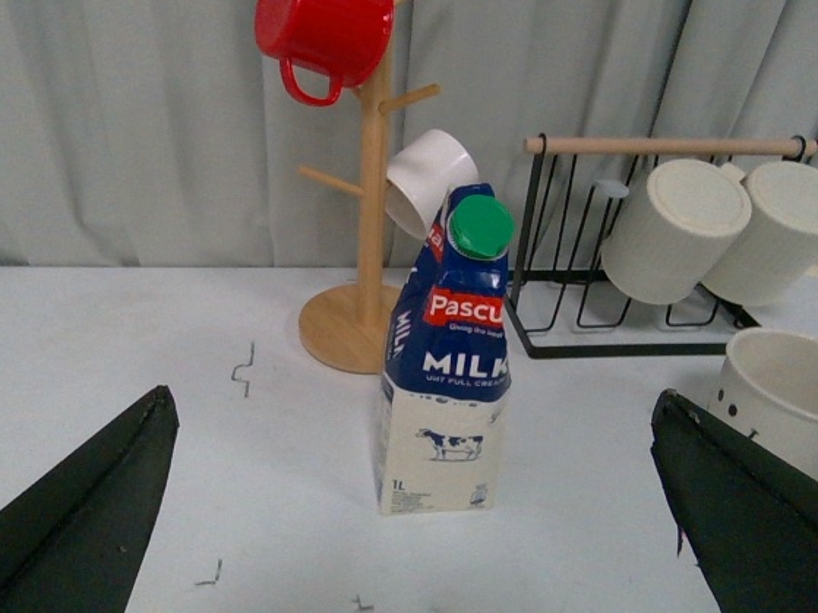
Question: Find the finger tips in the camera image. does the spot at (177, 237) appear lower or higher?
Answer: Higher.

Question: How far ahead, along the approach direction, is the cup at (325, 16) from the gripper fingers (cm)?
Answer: About 30.8 cm.

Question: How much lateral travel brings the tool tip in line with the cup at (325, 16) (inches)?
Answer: Left by 0.9 in.

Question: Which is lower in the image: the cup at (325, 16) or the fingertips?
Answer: The fingertips.

